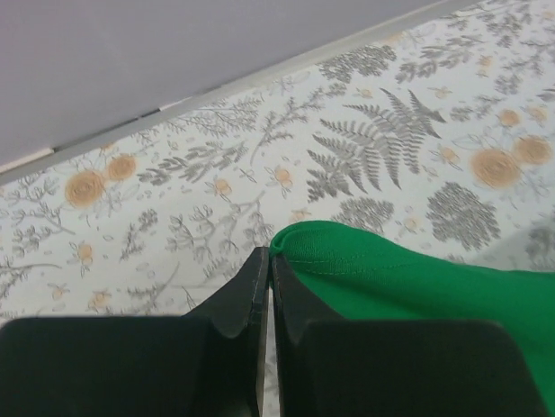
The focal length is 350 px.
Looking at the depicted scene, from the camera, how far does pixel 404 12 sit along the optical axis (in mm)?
401

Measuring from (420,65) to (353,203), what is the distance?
0.17 metres

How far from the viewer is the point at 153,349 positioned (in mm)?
31

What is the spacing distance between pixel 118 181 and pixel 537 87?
0.42m

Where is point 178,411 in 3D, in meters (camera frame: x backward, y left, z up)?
(-0.028, 0.008, -0.017)

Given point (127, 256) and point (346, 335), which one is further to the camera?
point (127, 256)

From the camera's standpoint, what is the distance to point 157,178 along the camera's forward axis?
13.39 inches

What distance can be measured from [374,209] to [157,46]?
9.82 inches

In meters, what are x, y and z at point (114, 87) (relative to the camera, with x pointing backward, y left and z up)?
(-0.347, 0.162, 0.120)

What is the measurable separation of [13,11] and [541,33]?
48.6cm

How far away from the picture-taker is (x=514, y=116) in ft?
1.11

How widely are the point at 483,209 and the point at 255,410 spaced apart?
11.78 inches

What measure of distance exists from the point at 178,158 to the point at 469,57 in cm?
31.7

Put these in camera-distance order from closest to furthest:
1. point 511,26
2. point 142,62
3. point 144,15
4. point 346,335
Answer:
point 346,335
point 144,15
point 142,62
point 511,26

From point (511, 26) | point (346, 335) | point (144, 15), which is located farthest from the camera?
point (511, 26)

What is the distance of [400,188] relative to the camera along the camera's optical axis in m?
0.32

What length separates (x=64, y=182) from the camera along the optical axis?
0.34 metres

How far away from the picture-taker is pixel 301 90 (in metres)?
0.37

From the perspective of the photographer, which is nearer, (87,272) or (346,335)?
(346,335)

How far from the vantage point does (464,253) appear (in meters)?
0.29

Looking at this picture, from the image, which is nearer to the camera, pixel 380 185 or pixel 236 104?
pixel 380 185

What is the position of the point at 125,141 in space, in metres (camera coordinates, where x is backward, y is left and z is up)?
(-0.359, 0.156, 0.068)

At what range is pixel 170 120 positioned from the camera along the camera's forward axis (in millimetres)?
365
